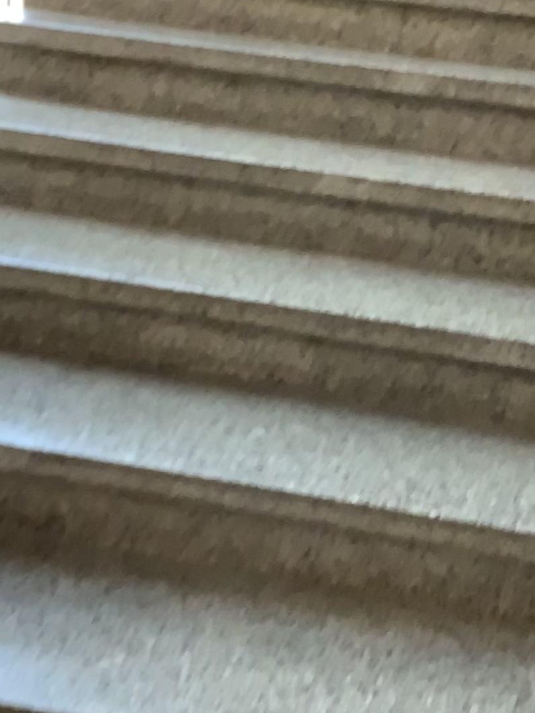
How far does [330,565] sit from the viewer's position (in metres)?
1.53

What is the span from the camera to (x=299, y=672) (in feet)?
4.58

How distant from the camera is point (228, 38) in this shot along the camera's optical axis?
2.41m

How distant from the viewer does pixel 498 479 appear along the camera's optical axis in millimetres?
1594

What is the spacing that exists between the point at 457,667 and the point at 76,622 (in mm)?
489

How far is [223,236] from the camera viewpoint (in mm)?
2015

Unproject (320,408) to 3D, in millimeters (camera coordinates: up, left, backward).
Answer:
(-83, -85, -1773)

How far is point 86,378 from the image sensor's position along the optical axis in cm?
180

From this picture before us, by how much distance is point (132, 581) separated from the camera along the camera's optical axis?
1542 mm

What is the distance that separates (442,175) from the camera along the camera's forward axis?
1977mm

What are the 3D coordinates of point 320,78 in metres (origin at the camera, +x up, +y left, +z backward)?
(0.57, -0.11, -2.21)

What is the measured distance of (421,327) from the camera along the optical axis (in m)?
1.71

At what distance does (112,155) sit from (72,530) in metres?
0.75

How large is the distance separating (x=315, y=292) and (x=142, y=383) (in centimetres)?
32

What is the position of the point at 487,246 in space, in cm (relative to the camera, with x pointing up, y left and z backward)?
(20, -39, -193)
